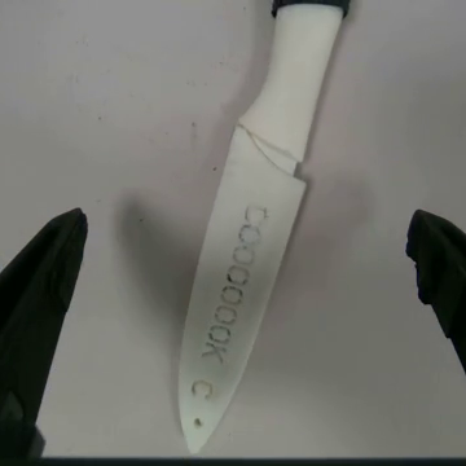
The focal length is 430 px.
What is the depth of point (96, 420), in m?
0.150
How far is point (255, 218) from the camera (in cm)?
12.9
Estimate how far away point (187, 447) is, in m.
0.151
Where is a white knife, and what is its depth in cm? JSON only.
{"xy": [262, 188], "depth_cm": 12.7}
